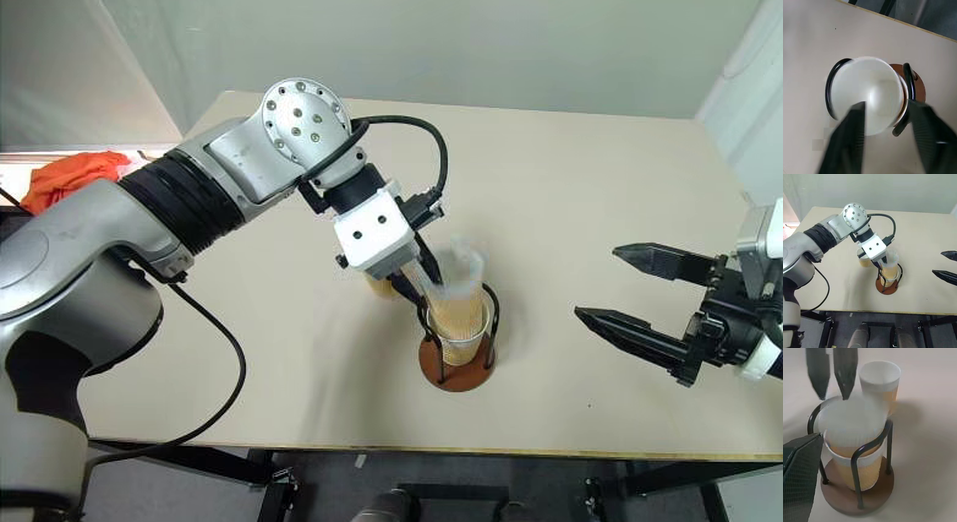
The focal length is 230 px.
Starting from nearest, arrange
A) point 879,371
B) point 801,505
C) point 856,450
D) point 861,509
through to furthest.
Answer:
1. point 801,505
2. point 856,450
3. point 861,509
4. point 879,371

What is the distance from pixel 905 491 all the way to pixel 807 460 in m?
0.238

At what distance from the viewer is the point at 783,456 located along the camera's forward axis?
74 mm

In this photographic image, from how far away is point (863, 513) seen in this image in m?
0.281

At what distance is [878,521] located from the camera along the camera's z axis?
0.914 ft

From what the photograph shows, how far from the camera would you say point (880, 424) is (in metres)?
0.225

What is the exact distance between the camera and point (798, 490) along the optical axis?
7.5 cm

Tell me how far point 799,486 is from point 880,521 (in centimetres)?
22.2

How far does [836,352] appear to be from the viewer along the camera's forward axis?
21.6 cm

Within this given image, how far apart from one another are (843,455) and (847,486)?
0.281ft

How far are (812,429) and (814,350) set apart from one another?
0.267 ft

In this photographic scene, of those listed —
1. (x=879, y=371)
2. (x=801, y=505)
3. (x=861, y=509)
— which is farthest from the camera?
(x=879, y=371)

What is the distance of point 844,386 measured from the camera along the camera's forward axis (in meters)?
0.231

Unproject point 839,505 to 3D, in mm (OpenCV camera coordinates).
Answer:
(-38, 87, 286)

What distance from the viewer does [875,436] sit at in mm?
217

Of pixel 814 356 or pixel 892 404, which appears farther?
pixel 892 404

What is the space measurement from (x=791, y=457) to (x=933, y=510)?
248 mm

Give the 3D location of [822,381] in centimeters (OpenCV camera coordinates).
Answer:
(-5.2, -5.8, 24.4)

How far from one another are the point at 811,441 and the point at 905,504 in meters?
0.229

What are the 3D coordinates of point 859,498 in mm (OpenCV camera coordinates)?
(-12, 73, 267)

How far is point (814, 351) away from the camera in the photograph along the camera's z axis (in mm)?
229

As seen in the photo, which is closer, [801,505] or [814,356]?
[801,505]

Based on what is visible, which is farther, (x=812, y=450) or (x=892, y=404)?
(x=892, y=404)
